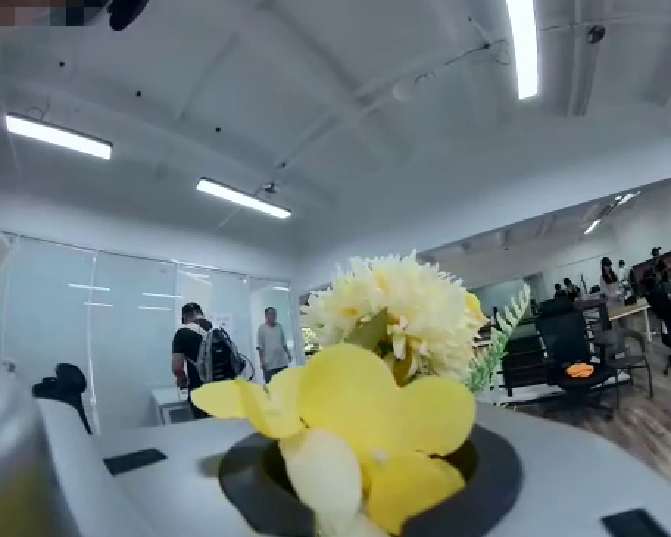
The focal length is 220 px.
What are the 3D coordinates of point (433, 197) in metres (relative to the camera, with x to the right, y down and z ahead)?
(1.500, -1.127, 3.194)

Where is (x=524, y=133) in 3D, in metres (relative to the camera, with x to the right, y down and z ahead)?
(2.729, -2.107, 2.335)

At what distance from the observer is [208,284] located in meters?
3.436

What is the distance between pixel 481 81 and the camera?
201.4cm

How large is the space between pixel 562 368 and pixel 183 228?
523.9 cm

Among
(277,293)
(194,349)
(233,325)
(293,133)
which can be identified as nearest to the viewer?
(194,349)

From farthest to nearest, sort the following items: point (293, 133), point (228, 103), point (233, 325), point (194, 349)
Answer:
point (233, 325) → point (293, 133) → point (228, 103) → point (194, 349)

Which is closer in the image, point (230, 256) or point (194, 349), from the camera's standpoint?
point (194, 349)

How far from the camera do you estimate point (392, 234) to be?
3561mm

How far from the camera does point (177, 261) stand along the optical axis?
3.141 metres

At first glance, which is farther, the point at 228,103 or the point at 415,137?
the point at 415,137

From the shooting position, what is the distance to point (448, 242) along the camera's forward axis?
9.636 ft

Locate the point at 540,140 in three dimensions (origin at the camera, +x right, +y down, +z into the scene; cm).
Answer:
(290.7, -196.1, 219.2)

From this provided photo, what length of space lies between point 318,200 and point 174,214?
97.64 inches

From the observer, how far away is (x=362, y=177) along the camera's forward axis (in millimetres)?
3957

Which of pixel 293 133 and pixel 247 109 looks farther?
pixel 293 133

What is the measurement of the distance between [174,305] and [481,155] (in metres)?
5.057

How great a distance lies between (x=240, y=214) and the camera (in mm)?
4118

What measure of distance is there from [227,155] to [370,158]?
2.218 meters

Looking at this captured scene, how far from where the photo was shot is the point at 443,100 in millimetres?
2495

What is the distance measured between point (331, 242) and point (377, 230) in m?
1.020

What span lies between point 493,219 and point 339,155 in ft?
8.397

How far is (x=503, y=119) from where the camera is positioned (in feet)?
8.244
